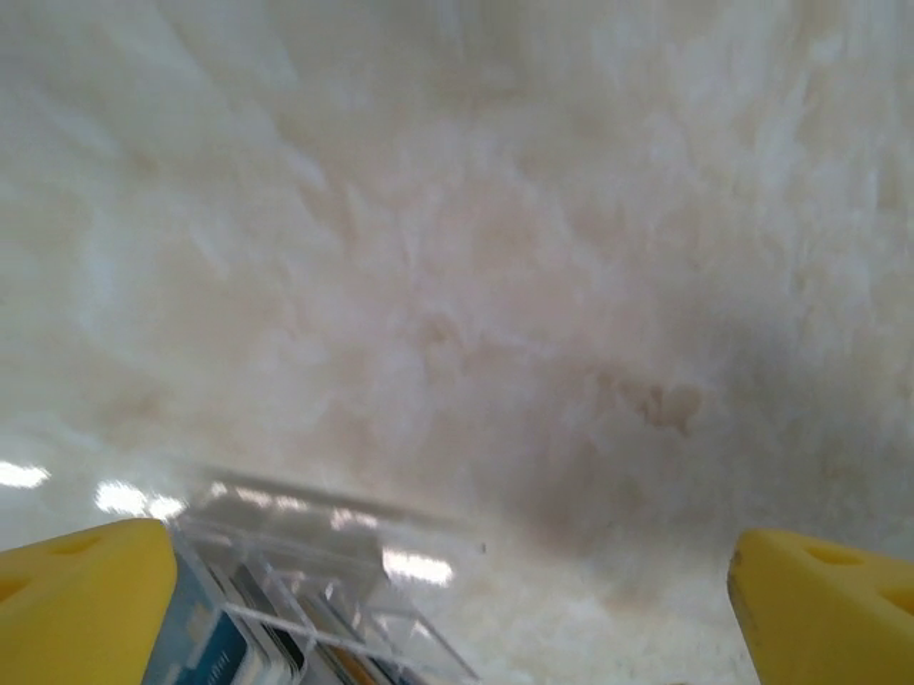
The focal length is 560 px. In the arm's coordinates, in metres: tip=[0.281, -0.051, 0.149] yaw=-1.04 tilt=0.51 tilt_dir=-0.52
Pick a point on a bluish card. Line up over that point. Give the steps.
Bluish card: pixel (214, 652)
Going straight down, the gripper lands at: (294, 368)
Error right in the image ≈ -0.038 m
Error up in the image ≈ -0.084 m
Image right, in the arm's axes = (cos(yaw), sin(yaw)) = (cos(-1.04), sin(-1.04)) = (0.506, -0.862)
Image up, in the arm's axes = (-sin(yaw), cos(yaw)) = (0.862, 0.506)
Move = error right × image right + error up × image up = -0.038 × (0.506, -0.862) + (-0.084) × (0.862, 0.506) = (-0.092, -0.010) m
Target = tip + move = (0.281, -0.051) + (-0.092, -0.010) = (0.189, -0.061) m
Distance to move = √((-0.092)² + (-0.010)²) = 0.093 m
Lined up before the move (within 0.02 m)? 0.093 ≥ 0.02, so no
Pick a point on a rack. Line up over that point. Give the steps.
Rack: pixel (336, 578)
Going straight down, the gripper lands at: (294, 368)
Error right in the image ≈ 0.012 m
Error up in the image ≈ -0.095 m
Image right, in the arm's axes = (cos(yaw), sin(yaw)) = (cos(-1.04), sin(-1.04)) = (0.506, -0.862)
Image up, in the arm's axes = (-sin(yaw), cos(yaw)) = (0.862, 0.506)
Move = error right × image right + error up × image up = 0.012 × (0.506, -0.862) + (-0.095) × (0.862, 0.506) = (-0.076, -0.058) m
Target = tip + move = (0.281, -0.051) + (-0.076, -0.058) = (0.205, -0.109) m
Distance to move = √((-0.076)² + (-0.058)²) = 0.096 m
Lined up before the move (within 0.02 m)? 0.096 ≥ 0.02, so no
